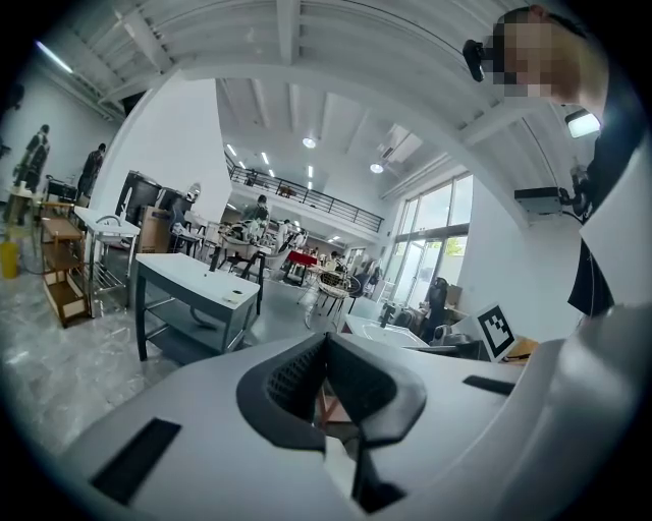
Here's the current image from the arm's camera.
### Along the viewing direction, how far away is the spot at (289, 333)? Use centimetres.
149.2 centimetres

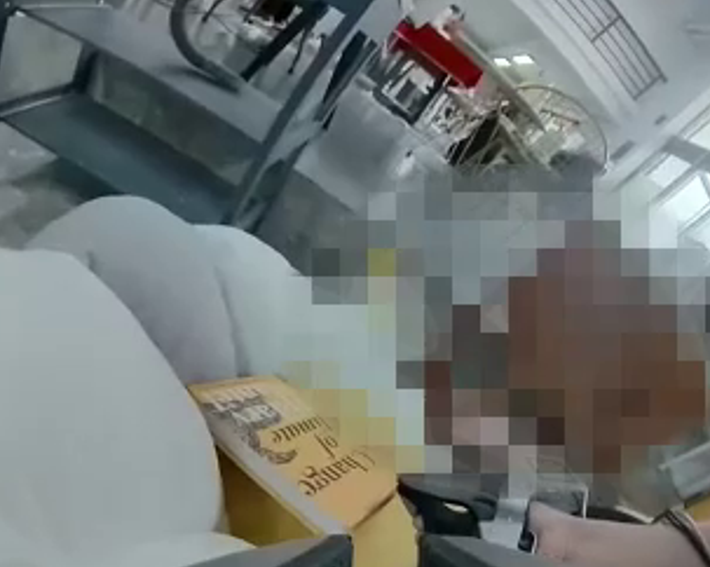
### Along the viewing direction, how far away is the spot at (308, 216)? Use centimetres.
104.6 centimetres

